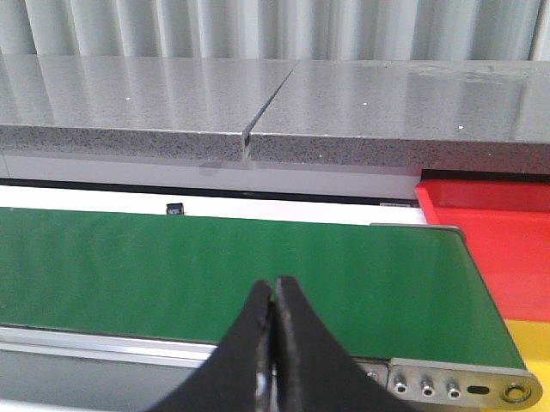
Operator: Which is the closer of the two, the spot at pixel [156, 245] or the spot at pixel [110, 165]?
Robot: the spot at pixel [156, 245]
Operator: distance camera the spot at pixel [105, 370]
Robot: 27.5 cm
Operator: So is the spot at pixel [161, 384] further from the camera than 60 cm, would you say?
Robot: no
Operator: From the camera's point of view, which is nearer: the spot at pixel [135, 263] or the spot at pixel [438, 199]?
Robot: the spot at pixel [135, 263]
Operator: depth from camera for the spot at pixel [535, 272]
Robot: 42.3 cm
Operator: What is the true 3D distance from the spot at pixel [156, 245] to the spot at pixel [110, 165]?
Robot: 28.5 cm
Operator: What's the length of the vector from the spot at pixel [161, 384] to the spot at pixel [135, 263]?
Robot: 9.5 cm
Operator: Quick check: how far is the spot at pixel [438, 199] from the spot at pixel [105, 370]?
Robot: 42.6 cm
